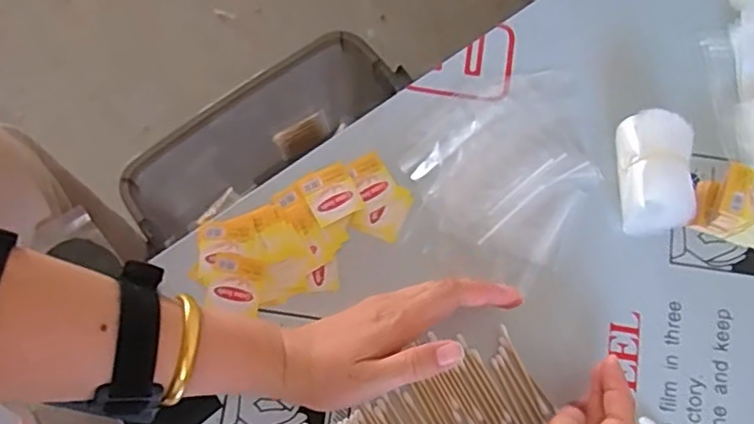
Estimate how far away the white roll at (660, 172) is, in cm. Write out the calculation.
Opposite edges: (652, 109), (658, 234)
Real size ≈ 9.3 cm
Apparent size = √((658 - 652)² + (234 - 109)²) = 125 px
Focal length ≈ 610 px
Distance from the camera = focal length · real size / apparent size = 610 · 9.3 / 125 = 45.4 cm
